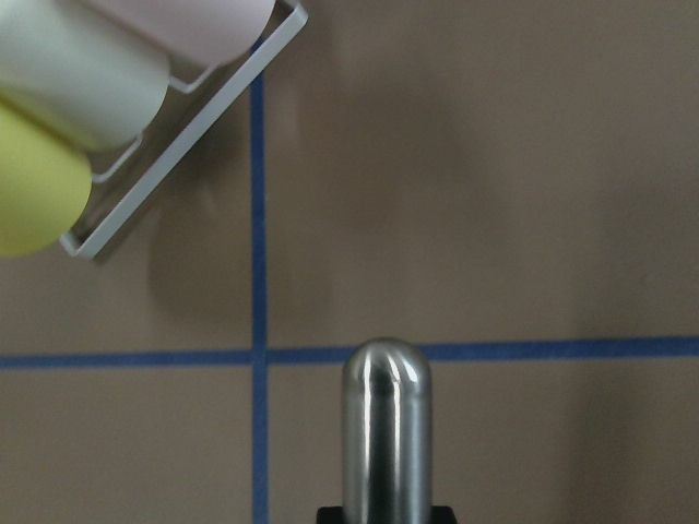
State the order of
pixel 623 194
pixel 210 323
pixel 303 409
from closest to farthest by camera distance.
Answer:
1. pixel 623 194
2. pixel 303 409
3. pixel 210 323

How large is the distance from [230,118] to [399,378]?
9.96 inches

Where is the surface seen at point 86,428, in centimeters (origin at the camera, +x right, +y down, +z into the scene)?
(-16.9, 10.5, 32.6)

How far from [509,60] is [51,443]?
36.7 centimetres

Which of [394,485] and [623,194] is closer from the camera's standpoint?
[394,485]

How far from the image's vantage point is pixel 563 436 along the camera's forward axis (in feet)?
0.781

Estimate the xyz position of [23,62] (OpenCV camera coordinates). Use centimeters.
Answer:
(-13.3, -8.2, 20.6)

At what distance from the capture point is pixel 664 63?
0.803ft

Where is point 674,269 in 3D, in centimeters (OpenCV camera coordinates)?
(14.9, 0.2, 23.2)

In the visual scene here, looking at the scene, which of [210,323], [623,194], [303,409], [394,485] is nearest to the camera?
[394,485]

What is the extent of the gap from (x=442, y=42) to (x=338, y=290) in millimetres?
150

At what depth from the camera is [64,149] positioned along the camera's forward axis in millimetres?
250

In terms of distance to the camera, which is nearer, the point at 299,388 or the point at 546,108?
the point at 546,108

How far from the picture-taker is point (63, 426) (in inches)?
13.09

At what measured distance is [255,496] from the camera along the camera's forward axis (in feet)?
0.931

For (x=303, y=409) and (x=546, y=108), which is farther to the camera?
(x=303, y=409)

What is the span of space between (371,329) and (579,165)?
5.26 inches

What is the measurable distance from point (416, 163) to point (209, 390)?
0.178 m

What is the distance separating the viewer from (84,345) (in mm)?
335

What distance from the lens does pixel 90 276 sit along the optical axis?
1.118ft

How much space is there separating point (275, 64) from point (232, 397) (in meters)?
0.203

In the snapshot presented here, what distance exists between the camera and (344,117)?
0.295 metres

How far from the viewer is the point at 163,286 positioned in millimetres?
321
